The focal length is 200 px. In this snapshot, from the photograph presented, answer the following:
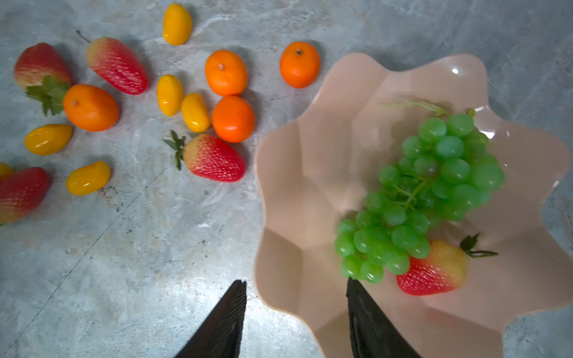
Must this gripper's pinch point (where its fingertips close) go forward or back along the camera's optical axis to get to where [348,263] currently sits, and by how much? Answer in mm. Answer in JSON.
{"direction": "forward", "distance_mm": 84}

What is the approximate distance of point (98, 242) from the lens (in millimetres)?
216

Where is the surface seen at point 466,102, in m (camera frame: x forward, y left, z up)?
(0.175, -0.152, 0.061)

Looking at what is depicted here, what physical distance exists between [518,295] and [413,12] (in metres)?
0.281

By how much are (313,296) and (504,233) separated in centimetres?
17.8

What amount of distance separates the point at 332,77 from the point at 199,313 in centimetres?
25.2

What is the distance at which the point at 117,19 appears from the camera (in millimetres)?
231

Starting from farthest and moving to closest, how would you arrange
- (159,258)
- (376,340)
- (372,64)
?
1. (159,258)
2. (372,64)
3. (376,340)

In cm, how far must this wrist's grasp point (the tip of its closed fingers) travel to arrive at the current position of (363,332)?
3.4

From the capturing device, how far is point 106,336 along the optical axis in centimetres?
21.0

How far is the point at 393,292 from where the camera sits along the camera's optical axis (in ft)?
0.640

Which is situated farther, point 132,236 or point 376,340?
point 132,236

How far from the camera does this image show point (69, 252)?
215mm

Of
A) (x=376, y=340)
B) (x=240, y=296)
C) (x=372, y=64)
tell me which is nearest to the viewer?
(x=376, y=340)

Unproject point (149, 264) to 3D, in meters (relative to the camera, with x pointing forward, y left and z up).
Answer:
(0.215, 0.152, -0.088)

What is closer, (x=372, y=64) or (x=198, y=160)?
(x=372, y=64)

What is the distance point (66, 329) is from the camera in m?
0.210

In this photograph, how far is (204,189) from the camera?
0.220m

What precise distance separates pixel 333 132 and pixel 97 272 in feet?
0.926

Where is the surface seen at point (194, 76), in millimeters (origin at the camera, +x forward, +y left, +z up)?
(227, 109, 106)

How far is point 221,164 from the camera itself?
0.197 metres

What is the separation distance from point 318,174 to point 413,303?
0.144 m

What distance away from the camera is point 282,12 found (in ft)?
0.762

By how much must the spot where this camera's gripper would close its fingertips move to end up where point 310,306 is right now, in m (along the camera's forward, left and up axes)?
(0.074, -0.015, -0.051)

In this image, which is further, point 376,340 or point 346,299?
point 346,299

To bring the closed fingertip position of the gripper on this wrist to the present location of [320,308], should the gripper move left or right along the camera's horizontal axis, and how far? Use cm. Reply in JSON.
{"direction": "right", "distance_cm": 2.5}

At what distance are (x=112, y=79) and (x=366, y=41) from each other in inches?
10.80
